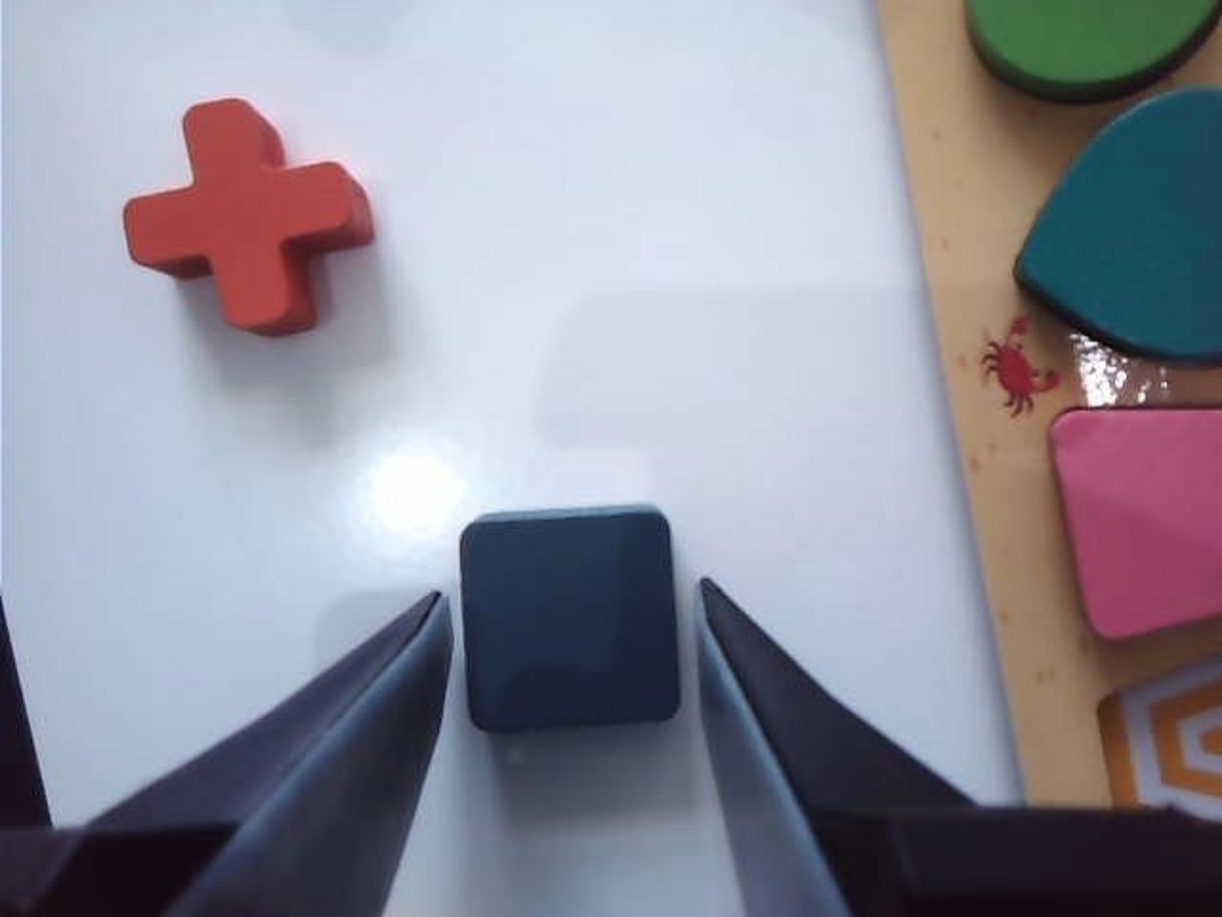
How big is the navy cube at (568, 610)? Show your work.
Actual size ≈ 3.5 cm
Endpoints: (562, 511), (576, 725)
Apparent size = sqrt((576 - 562)^2 + (725 - 511)^2) = 214 px
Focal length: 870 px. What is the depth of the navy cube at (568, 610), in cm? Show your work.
Depth = focal length * actual size / apparent size = 870 * 3.5 / 214 = 14.2 cm
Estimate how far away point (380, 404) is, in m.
0.155
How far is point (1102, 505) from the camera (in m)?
0.135
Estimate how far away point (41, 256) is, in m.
0.155
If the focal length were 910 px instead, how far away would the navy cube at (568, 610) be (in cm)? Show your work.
Depth = focal length * actual size / apparent size = 910 * 3.5 / 214 = 14.9 cm
